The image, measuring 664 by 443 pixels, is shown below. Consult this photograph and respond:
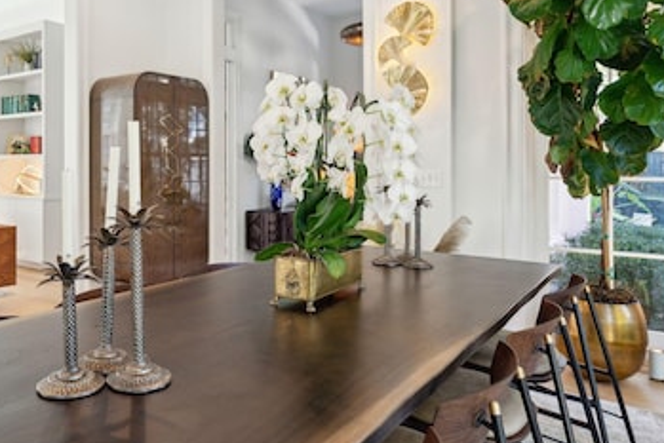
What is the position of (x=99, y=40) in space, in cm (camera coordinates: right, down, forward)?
(-185, -144, 435)

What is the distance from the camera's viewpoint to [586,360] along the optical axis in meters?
2.15

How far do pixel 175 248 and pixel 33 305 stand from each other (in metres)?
1.27

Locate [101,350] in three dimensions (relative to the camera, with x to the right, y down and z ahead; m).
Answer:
(-0.44, 0.25, 1.10)

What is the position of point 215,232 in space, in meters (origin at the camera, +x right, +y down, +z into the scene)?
(-1.02, 0.10, 5.03)

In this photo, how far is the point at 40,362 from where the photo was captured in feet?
3.70

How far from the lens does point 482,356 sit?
2.33 m

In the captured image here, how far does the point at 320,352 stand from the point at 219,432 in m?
0.41

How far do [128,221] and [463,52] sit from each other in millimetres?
3196

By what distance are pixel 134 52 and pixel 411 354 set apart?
422 centimetres

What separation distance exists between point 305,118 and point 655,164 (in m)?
2.80

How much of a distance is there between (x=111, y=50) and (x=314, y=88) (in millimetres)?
3648

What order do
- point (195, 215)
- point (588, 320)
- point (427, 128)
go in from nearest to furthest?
point (588, 320)
point (427, 128)
point (195, 215)

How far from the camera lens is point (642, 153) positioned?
2.70m

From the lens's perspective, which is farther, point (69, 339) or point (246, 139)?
point (246, 139)

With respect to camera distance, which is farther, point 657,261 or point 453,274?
point 657,261

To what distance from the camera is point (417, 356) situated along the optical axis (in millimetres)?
1266

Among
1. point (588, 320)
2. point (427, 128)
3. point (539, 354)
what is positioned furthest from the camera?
point (427, 128)

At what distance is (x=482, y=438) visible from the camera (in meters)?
1.14

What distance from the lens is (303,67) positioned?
7.12 m

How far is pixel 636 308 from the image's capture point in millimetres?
3192

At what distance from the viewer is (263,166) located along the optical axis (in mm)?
1489

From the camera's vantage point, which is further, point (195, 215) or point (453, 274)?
point (195, 215)
